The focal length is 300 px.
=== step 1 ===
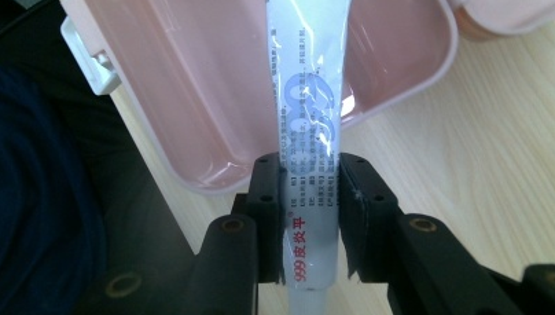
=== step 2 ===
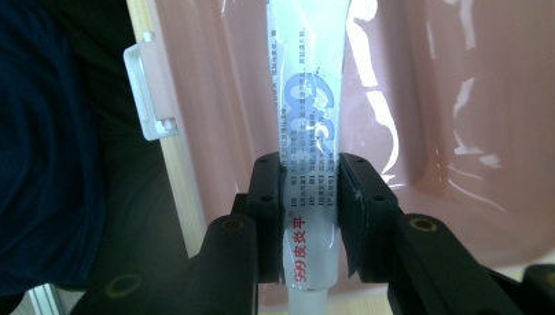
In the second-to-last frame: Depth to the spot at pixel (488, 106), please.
Relative to the camera, the spot at pixel (488, 106) sits at a depth of 10.4 inches.
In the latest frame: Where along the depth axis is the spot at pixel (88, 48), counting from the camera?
The spot at pixel (88, 48) sits 12.3 inches from the camera.
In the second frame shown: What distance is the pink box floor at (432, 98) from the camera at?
The distance from the camera to the pink box floor at (432, 98) is 9.2 inches.
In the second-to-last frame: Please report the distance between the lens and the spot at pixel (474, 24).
The distance from the camera to the spot at pixel (474, 24) is 9.5 inches.
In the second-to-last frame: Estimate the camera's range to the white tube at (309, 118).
The white tube at (309, 118) appears at a camera distance of 3.6 inches.
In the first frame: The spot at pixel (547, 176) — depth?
The spot at pixel (547, 176) has a depth from the camera of 10.3 inches.
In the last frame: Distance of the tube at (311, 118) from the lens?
From the lens, the tube at (311, 118) is about 3.7 inches away.
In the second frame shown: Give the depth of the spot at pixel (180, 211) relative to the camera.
The z-distance from the camera to the spot at pixel (180, 211) is 10.5 inches.
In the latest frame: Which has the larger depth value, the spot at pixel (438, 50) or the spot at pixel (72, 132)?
Comparing the spot at pixel (72, 132) and the spot at pixel (438, 50), the more distant object is the spot at pixel (72, 132).
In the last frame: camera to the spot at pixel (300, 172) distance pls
From the look of it, the spot at pixel (300, 172) is 3.8 inches from the camera.
